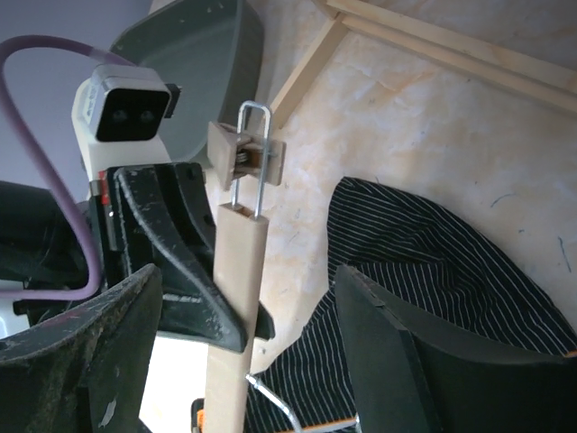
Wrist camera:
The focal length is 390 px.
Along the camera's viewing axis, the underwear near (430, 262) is 0.301 m out.
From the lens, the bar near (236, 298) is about 0.197 m away.
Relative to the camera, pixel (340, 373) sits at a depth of 0.307 m.
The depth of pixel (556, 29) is 0.308 m.
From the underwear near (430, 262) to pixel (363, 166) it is 0.120 m.
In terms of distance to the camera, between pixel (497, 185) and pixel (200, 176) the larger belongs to pixel (497, 185).
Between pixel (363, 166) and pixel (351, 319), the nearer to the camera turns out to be pixel (351, 319).
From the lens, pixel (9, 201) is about 0.242 m away.
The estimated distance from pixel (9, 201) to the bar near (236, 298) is 0.171 m.
